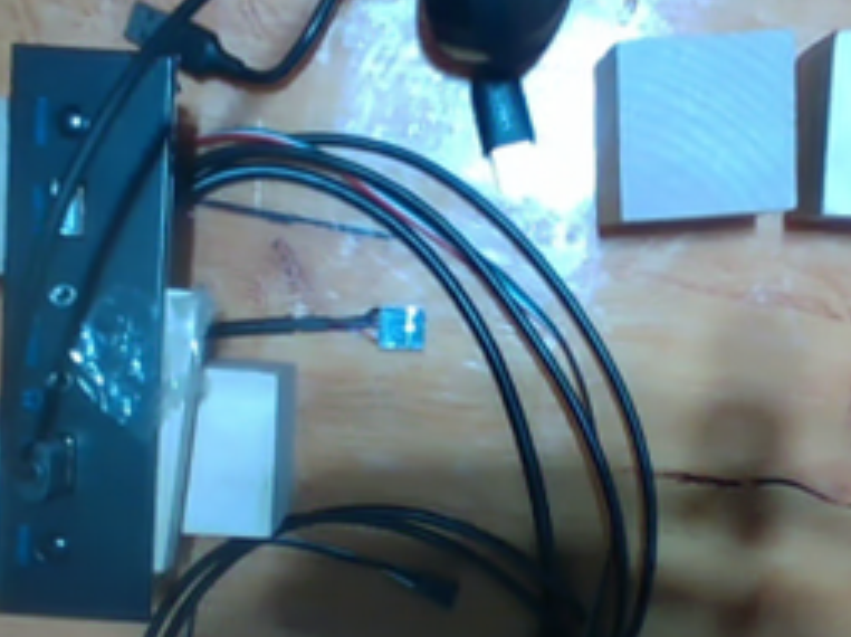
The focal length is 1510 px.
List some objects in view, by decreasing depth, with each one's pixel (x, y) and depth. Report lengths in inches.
1. wooden block: [242, 444], 16.8 in
2. wooden block: [688, 129], 16.3 in

